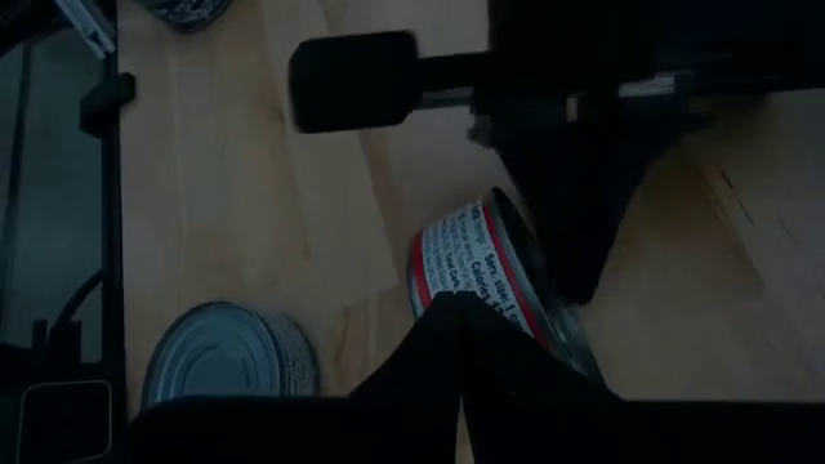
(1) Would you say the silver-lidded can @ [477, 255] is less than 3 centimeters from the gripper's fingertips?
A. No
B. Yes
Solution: B
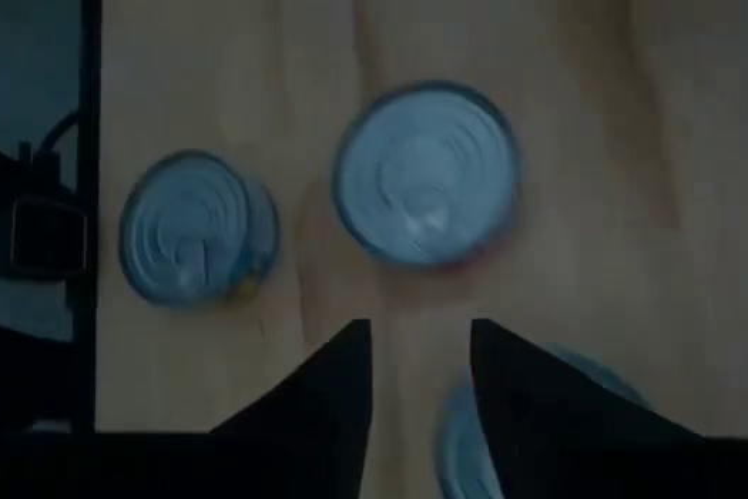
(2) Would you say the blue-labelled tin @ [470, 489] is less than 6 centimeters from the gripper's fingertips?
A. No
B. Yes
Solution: A
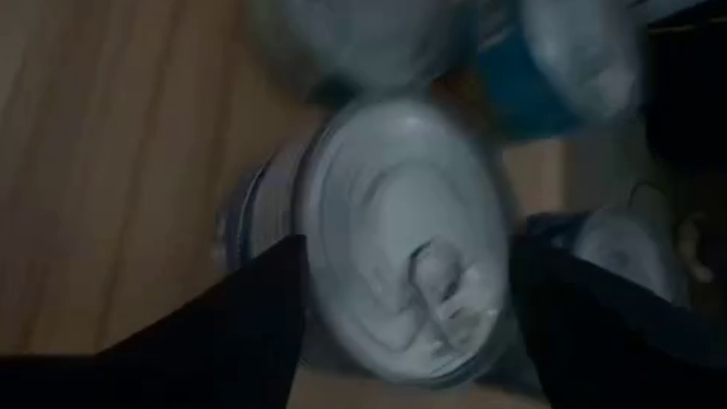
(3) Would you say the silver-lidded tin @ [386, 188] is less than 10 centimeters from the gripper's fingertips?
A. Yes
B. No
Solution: A
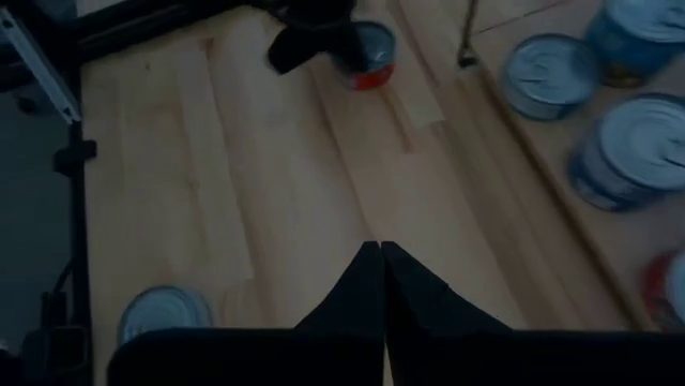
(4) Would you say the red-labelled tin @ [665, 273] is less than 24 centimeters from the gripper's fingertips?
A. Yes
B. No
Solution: B
